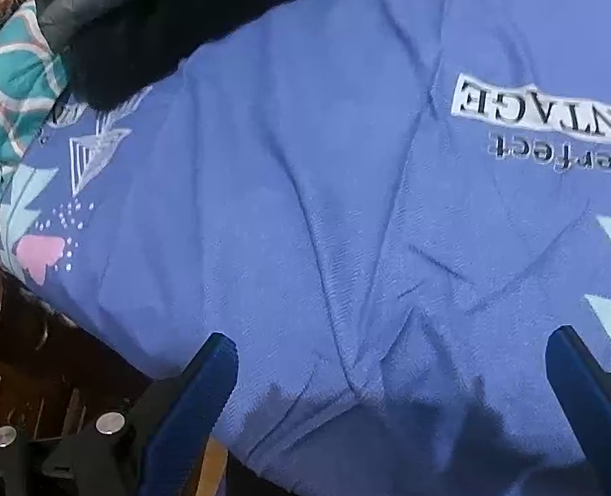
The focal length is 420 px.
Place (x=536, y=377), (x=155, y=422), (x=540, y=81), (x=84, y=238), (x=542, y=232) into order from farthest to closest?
(x=84, y=238) → (x=540, y=81) → (x=542, y=232) → (x=536, y=377) → (x=155, y=422)

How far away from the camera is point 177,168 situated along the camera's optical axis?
0.323 metres

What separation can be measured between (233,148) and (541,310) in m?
0.234

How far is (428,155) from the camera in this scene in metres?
0.245

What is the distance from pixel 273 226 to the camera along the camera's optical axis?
0.252 m

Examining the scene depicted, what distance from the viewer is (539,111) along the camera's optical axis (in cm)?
24.0

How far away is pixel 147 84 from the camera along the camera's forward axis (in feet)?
1.332

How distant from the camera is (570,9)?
0.277 meters

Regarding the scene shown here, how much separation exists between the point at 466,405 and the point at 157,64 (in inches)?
16.47

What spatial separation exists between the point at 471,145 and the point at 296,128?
0.122 meters

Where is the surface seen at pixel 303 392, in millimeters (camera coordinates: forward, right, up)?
(211, -3, -75)

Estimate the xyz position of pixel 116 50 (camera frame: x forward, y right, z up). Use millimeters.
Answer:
(374, -210, 199)

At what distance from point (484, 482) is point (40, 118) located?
1.865 feet

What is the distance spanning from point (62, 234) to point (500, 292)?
36.6 cm

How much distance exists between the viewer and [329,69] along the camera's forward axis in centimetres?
31.3

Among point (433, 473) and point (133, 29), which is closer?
point (433, 473)

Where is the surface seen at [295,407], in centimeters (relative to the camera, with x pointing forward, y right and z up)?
(20.9, -0.8, -8.3)

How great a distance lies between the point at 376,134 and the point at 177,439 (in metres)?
0.227

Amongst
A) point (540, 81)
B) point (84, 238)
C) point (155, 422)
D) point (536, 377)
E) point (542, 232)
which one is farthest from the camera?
point (84, 238)

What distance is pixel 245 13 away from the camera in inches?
15.41

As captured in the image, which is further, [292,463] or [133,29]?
[133,29]

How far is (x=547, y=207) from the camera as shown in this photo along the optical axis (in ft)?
0.699

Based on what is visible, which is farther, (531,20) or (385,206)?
(531,20)
